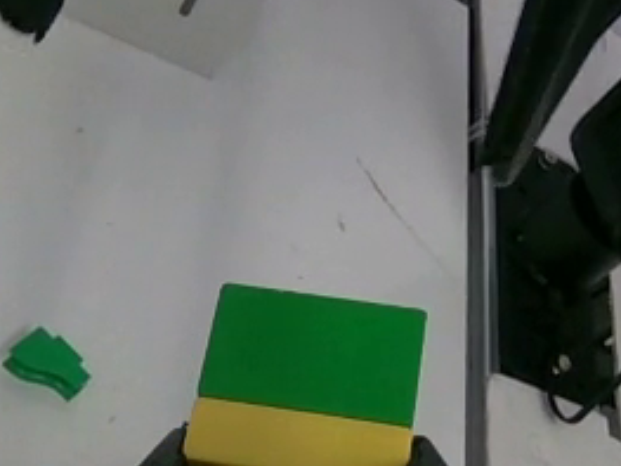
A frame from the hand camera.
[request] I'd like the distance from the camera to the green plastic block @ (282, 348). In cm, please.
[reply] Around 13.6 centimetres.
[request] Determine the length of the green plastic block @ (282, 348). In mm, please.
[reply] Maybe 31 millimetres.
